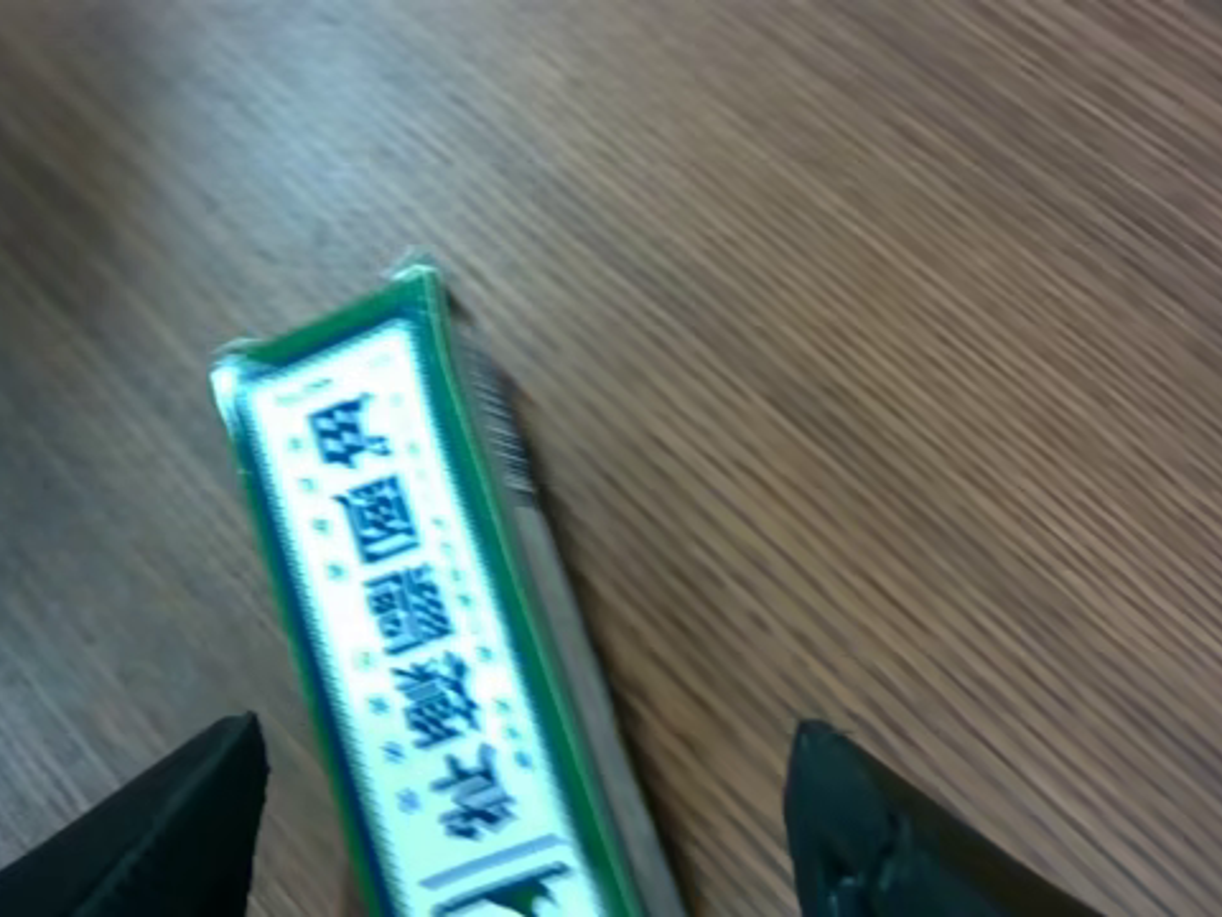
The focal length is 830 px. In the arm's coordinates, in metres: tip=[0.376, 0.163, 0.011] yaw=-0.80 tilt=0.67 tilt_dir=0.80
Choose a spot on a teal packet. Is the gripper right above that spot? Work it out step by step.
Teal packet: pixel (495, 813)
Spot straight below the gripper: (522, 759)
Gap right in the picture ≈ -0.003 m
Gap up in the picture ≈ -0.006 m
Picture right, in the arm's axes = (cos(yaw), sin(yaw)) = (cos(-0.80), sin(-0.80)) = (0.697, -0.717)
Picture up, in the arm's axes = (-sin(yaw), cos(yaw)) = (0.717, 0.697)
Move = gap right * picture right + gap up * picture up = -0.003 * (0.697, -0.717) + (-0.006) * (0.717, 0.697) = (-0.006, -0.002) m
Target = tip + move = (0.376, 0.163) + (-0.006, -0.002) = (0.370, 0.161) m
Distance to move = sqrt((-0.006)^2 + (-0.002)^2) = 0.006 m
Lined up (within 0.02 m)? 0.006 < 0.02, so yes
